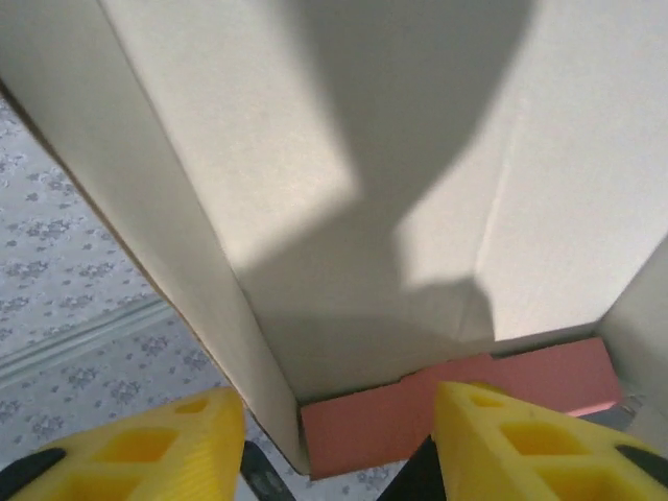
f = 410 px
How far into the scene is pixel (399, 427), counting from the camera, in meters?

0.153

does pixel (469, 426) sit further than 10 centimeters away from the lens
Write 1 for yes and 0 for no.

0

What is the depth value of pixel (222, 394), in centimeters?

8.5

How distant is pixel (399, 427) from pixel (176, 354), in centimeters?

65.5

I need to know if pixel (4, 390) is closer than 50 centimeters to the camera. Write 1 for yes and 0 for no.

0

